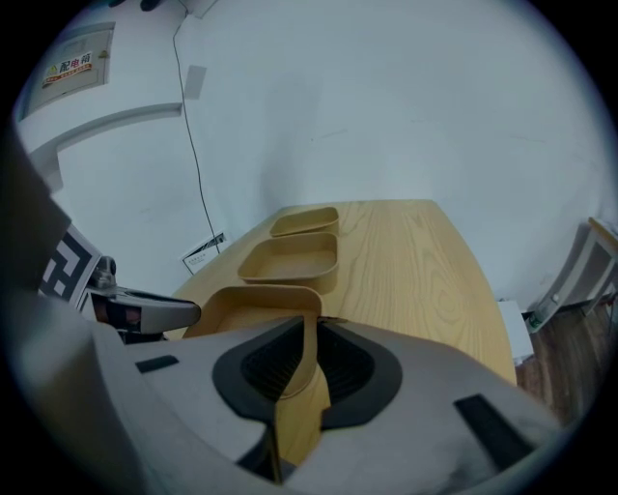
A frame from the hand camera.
Query: Let me know the depth of the spot at <303, 131>.
Result: The depth is 44 cm.
Query: Let me know the depth of the spot at <419, 195>.
Result: The depth is 40 cm.
Query: Let me know the depth of the spot at <312, 166>.
Result: The depth is 51 cm.
Query: Let me know the depth of the spot at <200, 272>.
Result: The depth is 34 cm.
